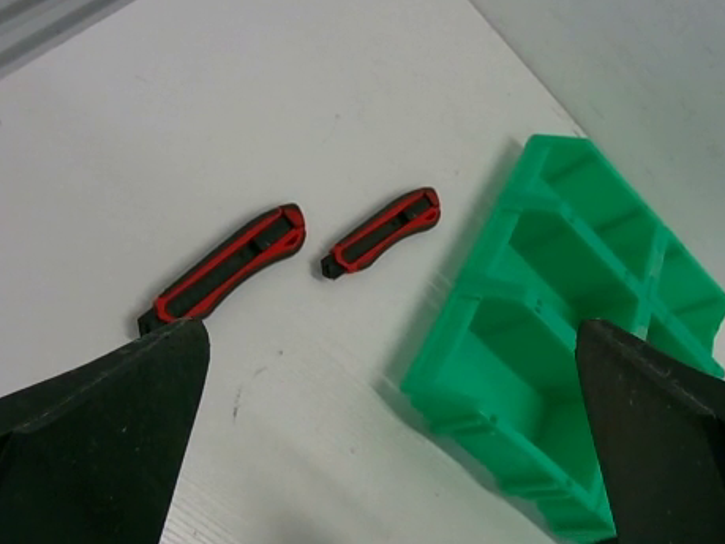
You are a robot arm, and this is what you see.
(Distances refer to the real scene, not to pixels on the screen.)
As the crow flies, point <386, 293> to point <337, 361> is 8.1 cm.
As the crow flies, point <234, 404> to point <38, 190> is 18.8 cm.
As the crow flies, point <392, 84> to point <458, 277> is 21.6 cm.
